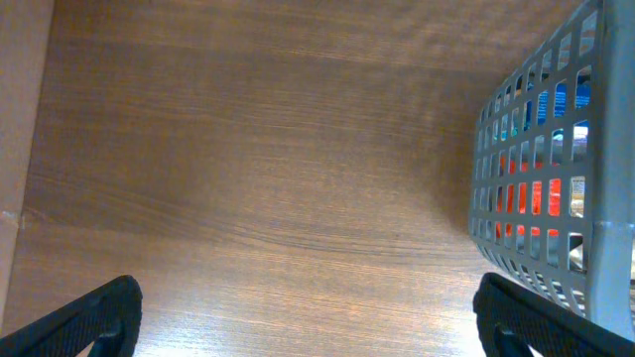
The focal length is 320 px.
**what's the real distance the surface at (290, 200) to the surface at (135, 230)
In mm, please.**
About 227 mm

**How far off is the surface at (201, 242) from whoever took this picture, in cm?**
About 45.0 cm

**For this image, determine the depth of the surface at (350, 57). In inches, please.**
About 18.0 in

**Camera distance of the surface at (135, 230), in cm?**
About 45.7 cm

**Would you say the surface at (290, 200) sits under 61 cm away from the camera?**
Yes

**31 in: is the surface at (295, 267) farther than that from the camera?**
No

